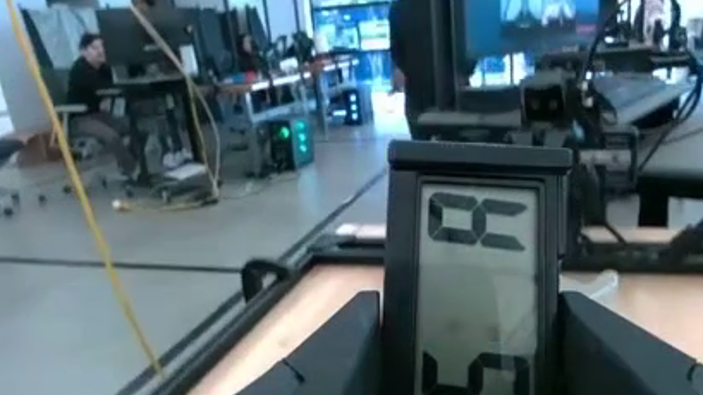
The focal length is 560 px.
Query: From this vantage point, how far off is the surface at (406, 366)? In centimetres, please.
Result: That's 9.4 cm.
Query: Checking: how far is the surface at (379, 256) from my camera right now? In centimetres, please.
Result: About 83.2 cm from the camera.
Query: How far does the surface at (449, 378) lie from the point of view of this shot? In centimetres, please.
Result: 9.3 cm.
